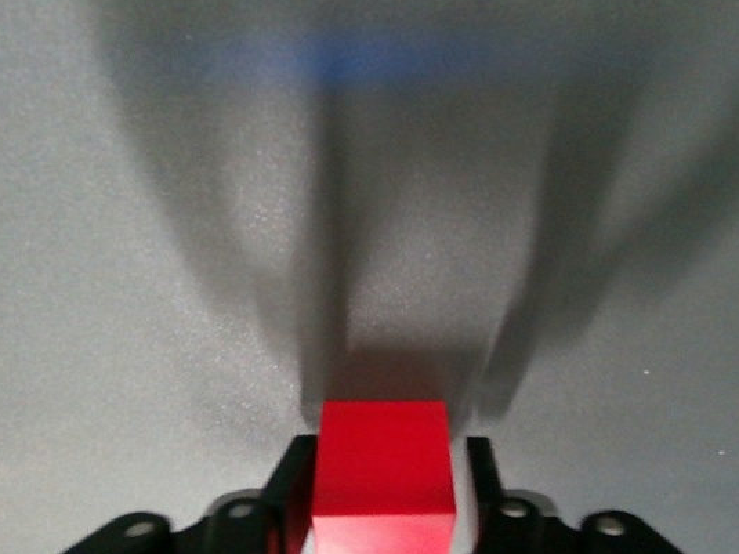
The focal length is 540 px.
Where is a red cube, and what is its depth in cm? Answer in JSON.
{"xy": [381, 482], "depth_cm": 13.5}
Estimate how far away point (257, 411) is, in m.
0.16
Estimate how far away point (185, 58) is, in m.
0.10
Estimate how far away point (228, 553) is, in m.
0.10
